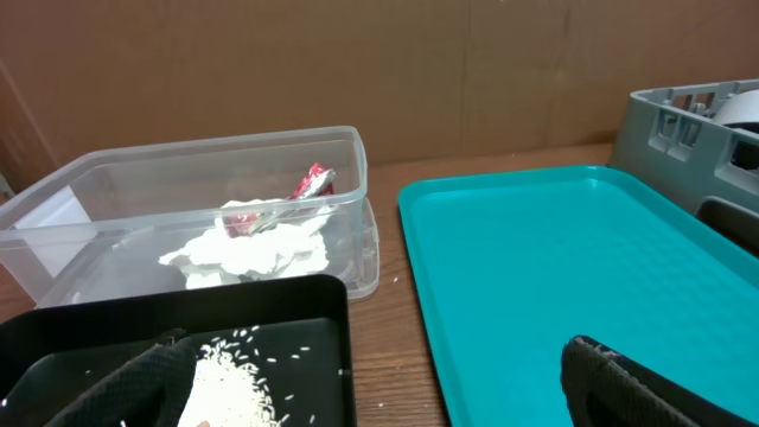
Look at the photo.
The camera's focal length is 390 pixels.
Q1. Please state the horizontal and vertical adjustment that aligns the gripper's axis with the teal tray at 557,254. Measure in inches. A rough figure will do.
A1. 7 right, 5 down

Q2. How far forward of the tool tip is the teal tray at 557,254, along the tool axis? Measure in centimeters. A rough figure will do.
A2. 26

